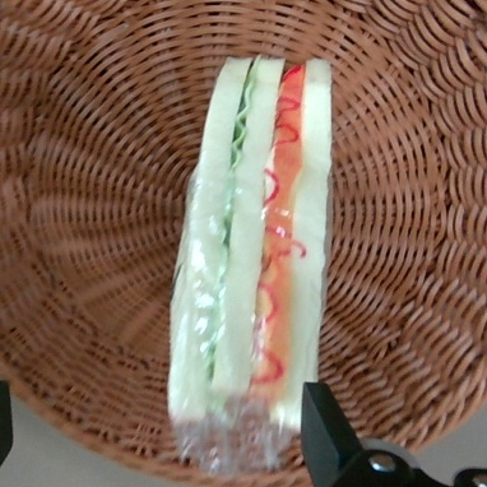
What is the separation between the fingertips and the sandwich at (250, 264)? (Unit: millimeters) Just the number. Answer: 52
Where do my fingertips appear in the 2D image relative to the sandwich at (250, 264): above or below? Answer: below
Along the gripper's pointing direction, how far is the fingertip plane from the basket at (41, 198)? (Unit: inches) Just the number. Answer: 4.7
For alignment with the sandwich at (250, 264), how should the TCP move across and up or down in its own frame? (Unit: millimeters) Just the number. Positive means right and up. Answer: (31, 38)
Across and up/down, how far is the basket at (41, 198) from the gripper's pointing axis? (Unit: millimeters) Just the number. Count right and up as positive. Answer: (-73, 52)
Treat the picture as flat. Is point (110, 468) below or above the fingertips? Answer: below
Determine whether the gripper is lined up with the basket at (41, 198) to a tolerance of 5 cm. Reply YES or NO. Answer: NO
